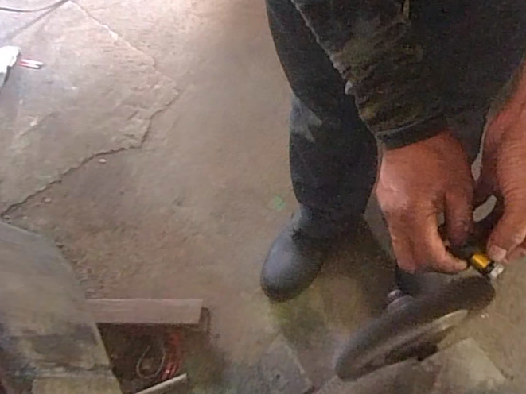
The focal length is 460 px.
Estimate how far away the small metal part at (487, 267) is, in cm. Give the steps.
Edges: (469, 255), (499, 275)
True size ≈ 3.0 cm
Apparent size = √((499 - 469)² + (275 - 255)²) = 36 px
Depth = focal length × true size / apparent size = 460 × 3.0 / 36 = 38.3 cm
